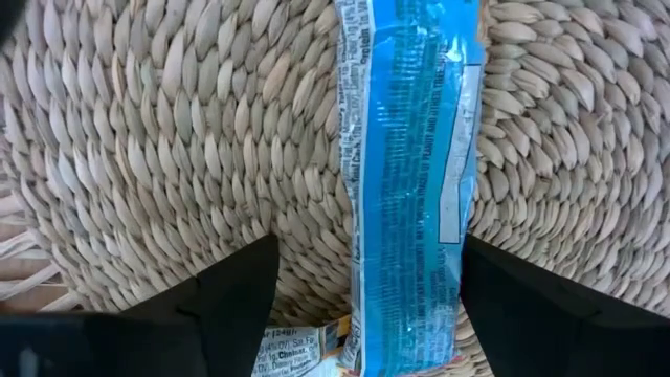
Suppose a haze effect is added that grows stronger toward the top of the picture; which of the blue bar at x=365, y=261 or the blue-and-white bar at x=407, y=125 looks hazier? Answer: the blue-and-white bar
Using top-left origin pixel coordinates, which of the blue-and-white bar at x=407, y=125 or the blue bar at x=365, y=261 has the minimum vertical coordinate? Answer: the blue-and-white bar
